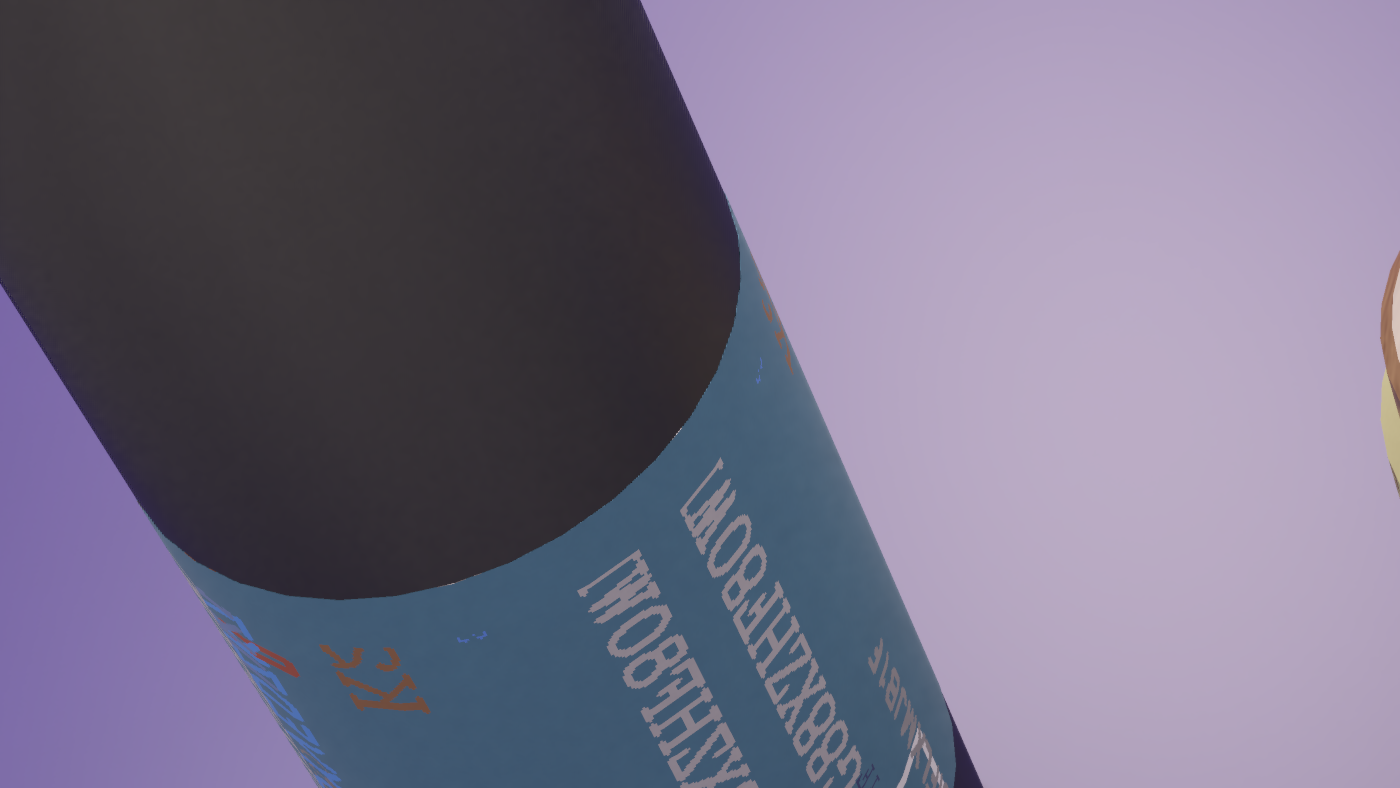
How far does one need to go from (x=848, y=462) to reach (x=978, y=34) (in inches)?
3.85

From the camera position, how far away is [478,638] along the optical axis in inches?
22.93

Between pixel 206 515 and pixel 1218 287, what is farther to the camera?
pixel 1218 287

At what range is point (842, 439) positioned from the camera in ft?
2.55

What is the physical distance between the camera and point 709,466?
58.6cm

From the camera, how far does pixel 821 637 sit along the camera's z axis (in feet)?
2.04

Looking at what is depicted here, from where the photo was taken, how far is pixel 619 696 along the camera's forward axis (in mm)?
598

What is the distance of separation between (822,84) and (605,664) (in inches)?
10.13

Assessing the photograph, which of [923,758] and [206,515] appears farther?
[923,758]

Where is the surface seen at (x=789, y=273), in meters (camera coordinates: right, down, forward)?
(0.016, -0.021, 0.804)

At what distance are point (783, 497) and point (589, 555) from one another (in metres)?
0.04

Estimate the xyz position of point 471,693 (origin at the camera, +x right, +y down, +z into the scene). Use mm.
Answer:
(-30, 39, 591)

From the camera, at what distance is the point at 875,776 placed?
645 mm

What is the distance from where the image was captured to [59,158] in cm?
52.0

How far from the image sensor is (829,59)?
0.83 metres

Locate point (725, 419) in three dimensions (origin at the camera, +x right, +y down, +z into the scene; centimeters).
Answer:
(0.3, 0.3, 58.7)

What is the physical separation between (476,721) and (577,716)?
0.044 feet

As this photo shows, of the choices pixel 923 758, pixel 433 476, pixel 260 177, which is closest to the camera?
pixel 260 177

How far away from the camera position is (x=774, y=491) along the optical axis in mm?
603

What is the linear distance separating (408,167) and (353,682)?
0.10 m

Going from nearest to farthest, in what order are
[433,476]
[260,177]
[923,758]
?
[260,177], [433,476], [923,758]

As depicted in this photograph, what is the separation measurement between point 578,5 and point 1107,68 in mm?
287
